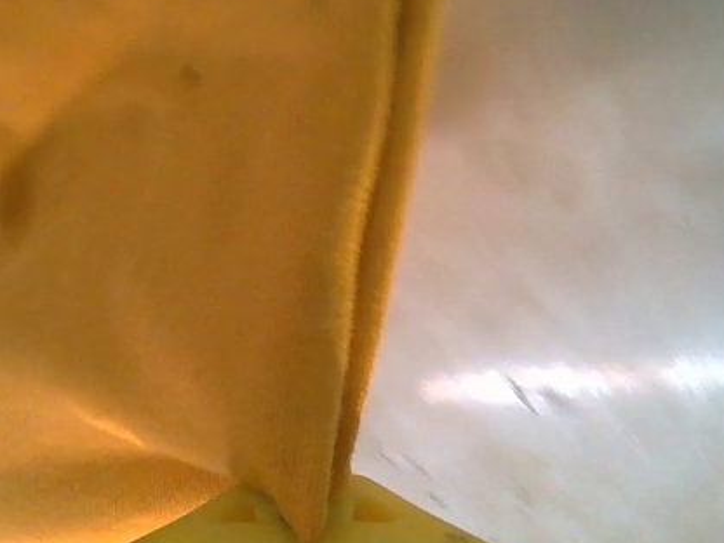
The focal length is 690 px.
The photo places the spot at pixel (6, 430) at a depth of 16.5 centimetres.
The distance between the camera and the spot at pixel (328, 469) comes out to 8.5 centimetres.
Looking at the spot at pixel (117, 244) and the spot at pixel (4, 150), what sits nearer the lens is the spot at pixel (117, 244).
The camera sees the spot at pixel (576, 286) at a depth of 16.2 centimetres.
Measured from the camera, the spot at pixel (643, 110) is 14.1 centimetres away.
